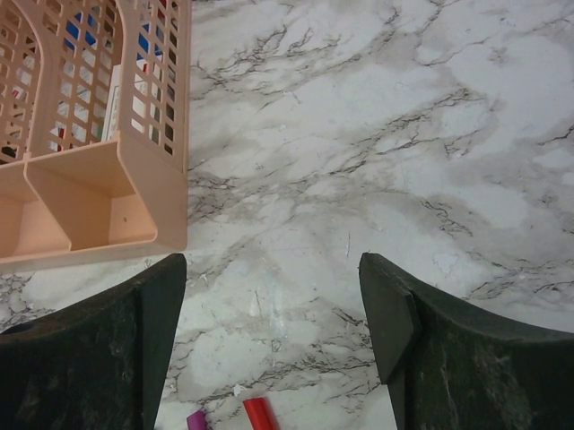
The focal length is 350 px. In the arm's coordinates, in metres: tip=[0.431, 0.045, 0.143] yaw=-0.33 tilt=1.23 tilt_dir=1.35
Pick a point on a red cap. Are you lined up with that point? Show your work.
Red cap: at (260, 414)
Spot straight below the gripper: (325, 293)
Offset right in the picture ≈ -0.048 m
Offset up in the picture ≈ -0.082 m
Picture right, in the arm's axes = (cos(yaw), sin(yaw)) = (cos(-0.33), sin(-0.33)) = (0.946, -0.324)
Picture up, in the arm's axes = (-sin(yaw), cos(yaw)) = (0.324, 0.946)
Move = offset right * picture right + offset up * picture up = -0.048 * (0.946, -0.324) + (-0.082) * (0.324, 0.946) = (-0.072, -0.062) m
Target = tip + move = (0.431, 0.045) + (-0.072, -0.062) = (0.359, -0.017) m
Distance to move = sqrt((-0.072)^2 + (-0.062)^2) = 0.095 m
Lined up (within 0.02 m)? 0.095 >= 0.02, so no
